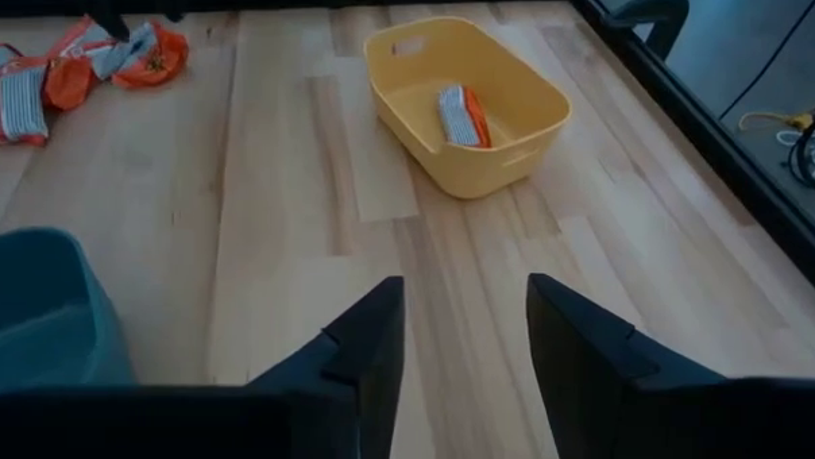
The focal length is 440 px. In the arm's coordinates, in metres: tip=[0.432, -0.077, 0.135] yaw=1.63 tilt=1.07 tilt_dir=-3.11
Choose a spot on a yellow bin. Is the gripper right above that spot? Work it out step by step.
Yellow bin: at (485, 173)
Where the gripper would land: (420, 441)
Offset right in the picture ≈ 0.042 m
Offset up in the picture ≈ 0.156 m
Picture right, in the arm's axes = (cos(yaw), sin(yaw)) = (cos(1.63), sin(1.63)) = (-0.059, 0.998)
Picture up, in the arm's axes = (-sin(yaw), cos(yaw)) = (-0.998, -0.059)
Move = offset right · picture right + offset up · picture up = 0.042 · (-0.059, 0.998) + 0.156 · (-0.998, -0.059) = (-0.158, 0.033) m
New position = tip + move = (0.432, -0.077) + (-0.158, 0.033) = (0.274, -0.044) m
Length of the move = √((-0.158)² + 0.033²) = 0.161 m
Lined up (within 0.02 m)? 0.161 ≥ 0.02, so no
